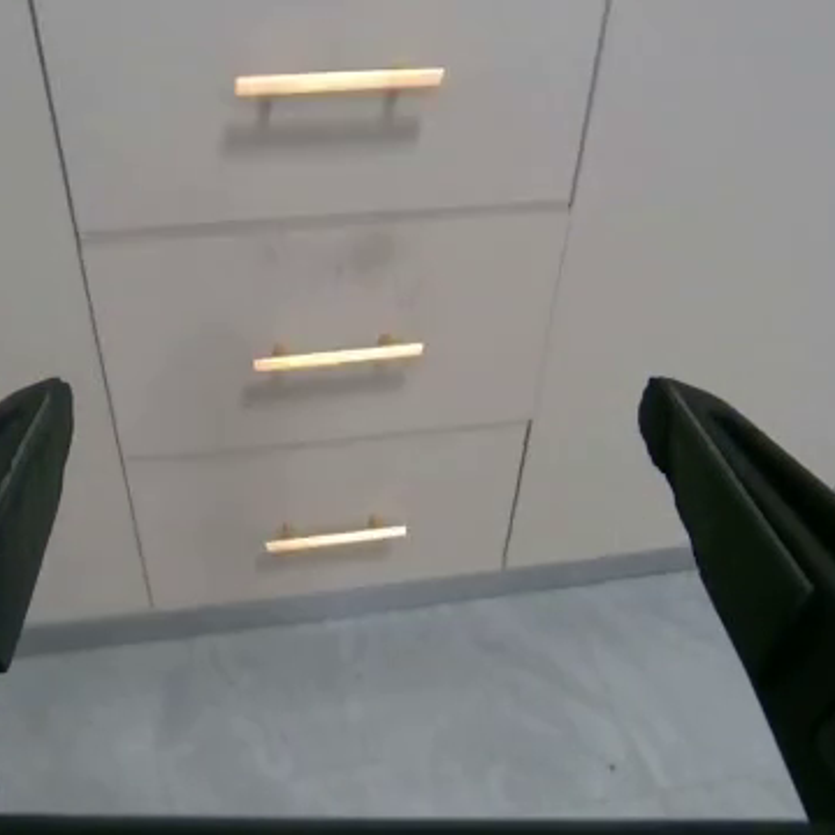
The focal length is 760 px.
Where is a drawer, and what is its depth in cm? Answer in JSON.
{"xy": [186, 154], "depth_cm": 55.6}
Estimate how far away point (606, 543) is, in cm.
89.8
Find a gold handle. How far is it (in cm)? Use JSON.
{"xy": [362, 80], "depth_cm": 54.1}
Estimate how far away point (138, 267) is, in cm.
59.9
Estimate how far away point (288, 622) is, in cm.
90.2
